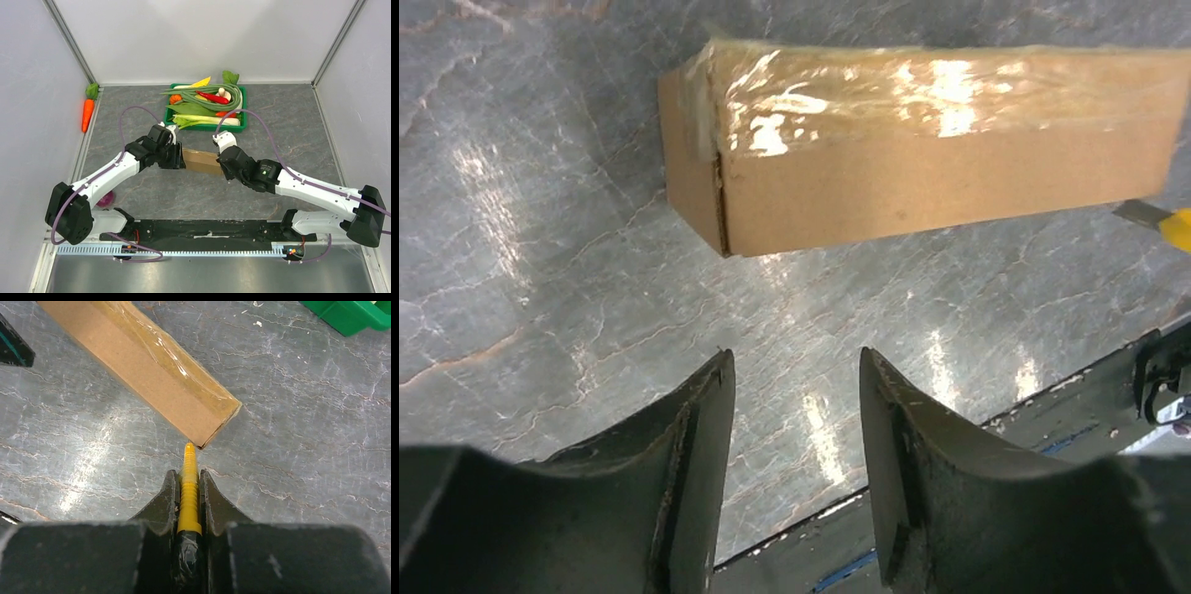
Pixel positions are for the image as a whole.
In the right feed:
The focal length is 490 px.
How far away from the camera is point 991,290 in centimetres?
30.3

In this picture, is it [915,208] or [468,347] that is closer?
[915,208]

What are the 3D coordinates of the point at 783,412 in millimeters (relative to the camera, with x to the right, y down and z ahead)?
(-10, 64, 272)

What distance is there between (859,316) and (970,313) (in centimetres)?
8.1

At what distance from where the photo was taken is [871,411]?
0.12m

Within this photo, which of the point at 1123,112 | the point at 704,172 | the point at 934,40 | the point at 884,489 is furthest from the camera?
the point at 934,40

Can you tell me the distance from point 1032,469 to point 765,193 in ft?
0.33

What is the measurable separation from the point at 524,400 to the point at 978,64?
0.22 meters

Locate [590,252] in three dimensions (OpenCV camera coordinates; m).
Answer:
(-0.089, -0.019, 0.202)

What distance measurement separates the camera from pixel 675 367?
0.774ft

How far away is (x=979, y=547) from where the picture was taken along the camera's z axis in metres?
0.06

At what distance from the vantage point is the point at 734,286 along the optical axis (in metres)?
0.23

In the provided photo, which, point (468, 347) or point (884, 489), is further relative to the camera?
point (468, 347)

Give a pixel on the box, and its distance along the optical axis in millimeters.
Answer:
(919, 161), 141 millimeters

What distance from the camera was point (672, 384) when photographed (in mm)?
238

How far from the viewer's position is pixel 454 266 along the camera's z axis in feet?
0.60

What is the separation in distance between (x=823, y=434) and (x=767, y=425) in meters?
0.04

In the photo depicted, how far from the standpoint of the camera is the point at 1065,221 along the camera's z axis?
12.13 inches
